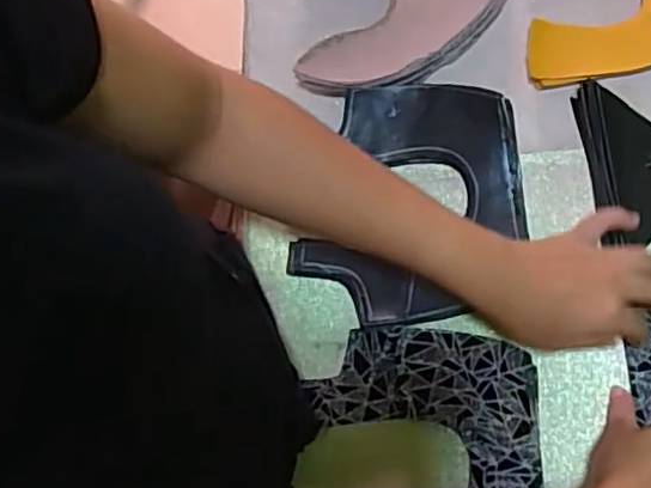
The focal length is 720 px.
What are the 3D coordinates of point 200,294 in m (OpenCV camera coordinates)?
(-0.077, 0.030, 0.510)

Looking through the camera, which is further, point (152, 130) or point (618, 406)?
point (618, 406)

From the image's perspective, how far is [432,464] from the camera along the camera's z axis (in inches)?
22.15

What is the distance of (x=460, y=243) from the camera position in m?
0.44

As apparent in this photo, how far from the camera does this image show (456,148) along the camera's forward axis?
1.819ft

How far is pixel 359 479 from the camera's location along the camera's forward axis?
1.879 feet

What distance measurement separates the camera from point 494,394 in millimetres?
527

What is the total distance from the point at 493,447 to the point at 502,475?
1.9cm

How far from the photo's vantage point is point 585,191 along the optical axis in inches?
22.13

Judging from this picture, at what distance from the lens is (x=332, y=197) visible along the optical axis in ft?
1.41

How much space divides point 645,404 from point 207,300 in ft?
1.04

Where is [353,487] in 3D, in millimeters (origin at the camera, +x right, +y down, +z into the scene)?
(26, 177, 571)

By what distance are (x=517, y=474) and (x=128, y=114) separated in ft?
1.17

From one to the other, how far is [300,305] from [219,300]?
98mm

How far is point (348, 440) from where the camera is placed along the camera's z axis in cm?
58.4

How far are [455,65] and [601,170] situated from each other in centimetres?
15.8

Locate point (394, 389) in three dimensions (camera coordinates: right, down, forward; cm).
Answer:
(5.4, 10.5, 55.0)

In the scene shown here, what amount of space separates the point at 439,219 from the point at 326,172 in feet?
0.24

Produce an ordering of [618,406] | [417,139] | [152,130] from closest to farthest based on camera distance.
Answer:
[152,130]
[618,406]
[417,139]

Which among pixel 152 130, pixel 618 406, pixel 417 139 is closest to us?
pixel 152 130

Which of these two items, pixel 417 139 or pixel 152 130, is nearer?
pixel 152 130

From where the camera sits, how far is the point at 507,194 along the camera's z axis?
53.8cm
